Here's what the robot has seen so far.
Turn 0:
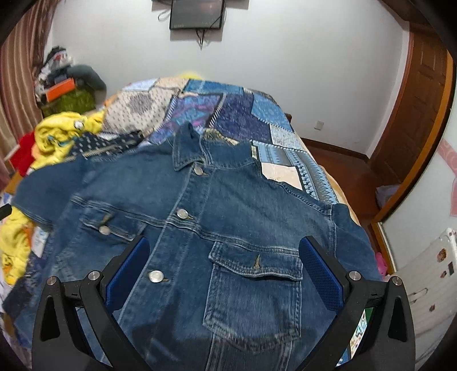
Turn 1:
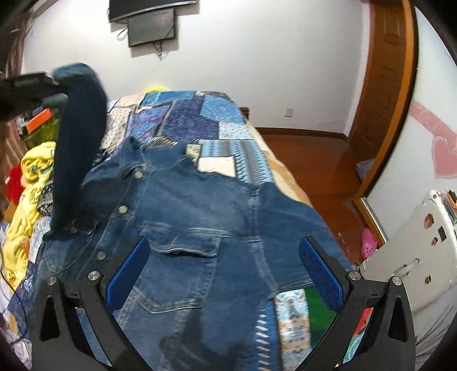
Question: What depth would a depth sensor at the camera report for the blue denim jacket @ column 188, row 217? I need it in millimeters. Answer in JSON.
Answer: {"answer_mm": 314}

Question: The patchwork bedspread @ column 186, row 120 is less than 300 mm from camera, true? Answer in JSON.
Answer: {"answer": false}

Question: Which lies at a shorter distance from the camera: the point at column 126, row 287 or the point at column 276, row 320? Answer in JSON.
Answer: {"answer": "point at column 126, row 287"}

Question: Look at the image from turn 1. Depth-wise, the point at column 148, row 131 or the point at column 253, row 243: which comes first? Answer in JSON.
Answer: {"answer": "point at column 253, row 243"}

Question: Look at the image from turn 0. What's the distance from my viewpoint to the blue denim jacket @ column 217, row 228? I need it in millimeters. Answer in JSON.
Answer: {"answer_mm": 260}

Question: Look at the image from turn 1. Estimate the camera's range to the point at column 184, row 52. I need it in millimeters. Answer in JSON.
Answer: {"answer_mm": 1114}

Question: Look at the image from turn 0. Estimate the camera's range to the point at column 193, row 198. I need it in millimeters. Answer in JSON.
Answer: {"answer_mm": 290}

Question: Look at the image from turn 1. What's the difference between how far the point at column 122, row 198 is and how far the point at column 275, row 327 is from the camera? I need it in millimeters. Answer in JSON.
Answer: {"answer_mm": 156}

